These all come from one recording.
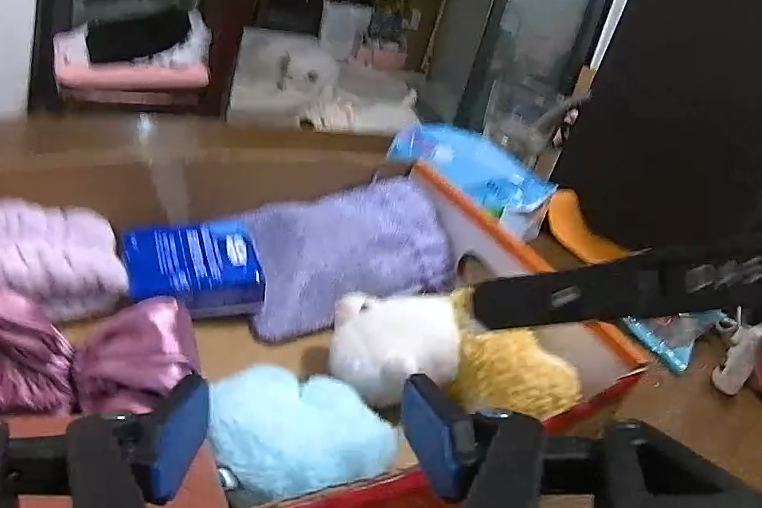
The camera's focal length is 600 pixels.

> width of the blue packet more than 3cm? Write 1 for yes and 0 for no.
1
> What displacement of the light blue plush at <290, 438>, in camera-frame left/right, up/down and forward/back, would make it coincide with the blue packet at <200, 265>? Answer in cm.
left 5.0 / up 6.6 / forward 8.6
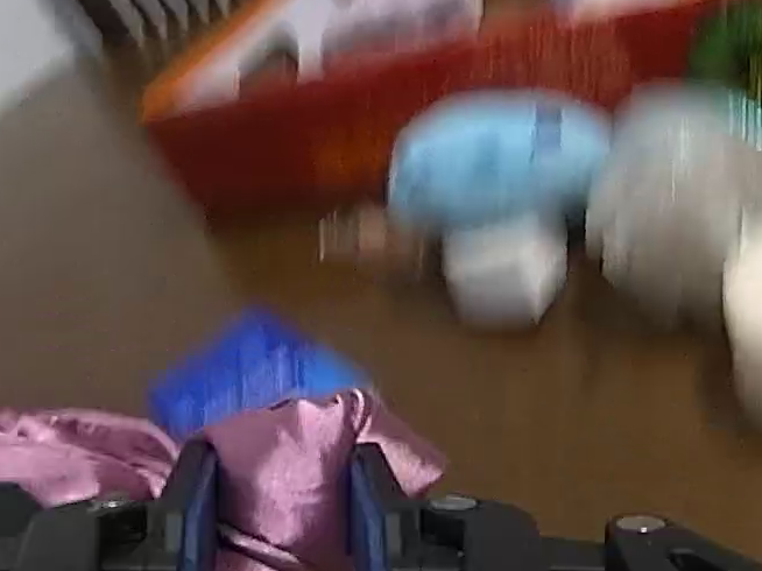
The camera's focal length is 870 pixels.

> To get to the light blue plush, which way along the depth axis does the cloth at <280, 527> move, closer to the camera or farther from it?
farther
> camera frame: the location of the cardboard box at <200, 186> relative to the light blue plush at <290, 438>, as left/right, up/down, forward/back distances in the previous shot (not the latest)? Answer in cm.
left 5.6 / up 11.1 / forward 11.9
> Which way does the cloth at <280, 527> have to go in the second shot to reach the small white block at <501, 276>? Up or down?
up
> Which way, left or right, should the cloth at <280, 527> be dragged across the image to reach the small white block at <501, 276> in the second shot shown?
right
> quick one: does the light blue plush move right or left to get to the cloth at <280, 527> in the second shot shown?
left
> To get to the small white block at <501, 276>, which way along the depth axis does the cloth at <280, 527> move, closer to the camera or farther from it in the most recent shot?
farther
